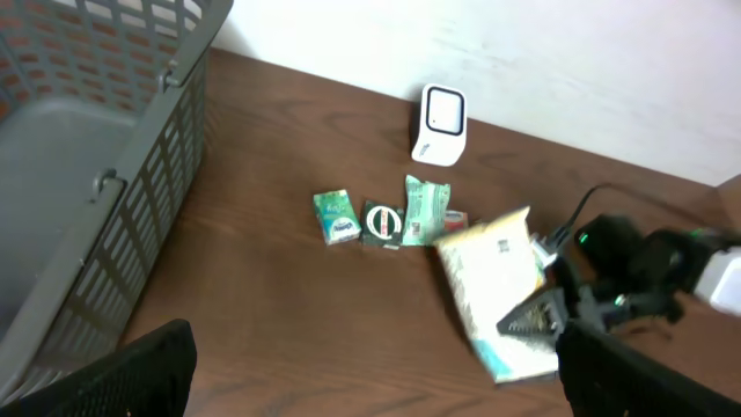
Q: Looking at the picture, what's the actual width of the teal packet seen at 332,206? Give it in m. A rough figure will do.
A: It's about 0.05 m across.
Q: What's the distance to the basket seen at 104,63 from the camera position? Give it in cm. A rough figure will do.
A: The camera is 47 cm from the basket seen at 104,63.
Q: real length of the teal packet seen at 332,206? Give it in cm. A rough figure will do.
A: Looks like 8 cm.
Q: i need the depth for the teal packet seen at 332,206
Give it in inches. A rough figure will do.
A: Somewhere near 22 in.
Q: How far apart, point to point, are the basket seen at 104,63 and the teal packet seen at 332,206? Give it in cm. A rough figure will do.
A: About 35 cm.
